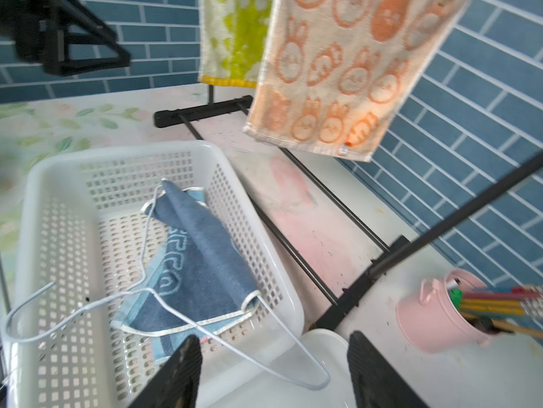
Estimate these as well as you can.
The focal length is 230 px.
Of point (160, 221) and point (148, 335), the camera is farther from point (160, 221).
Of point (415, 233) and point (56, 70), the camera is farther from point (415, 233).
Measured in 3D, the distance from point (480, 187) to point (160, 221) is 24.9 inches.
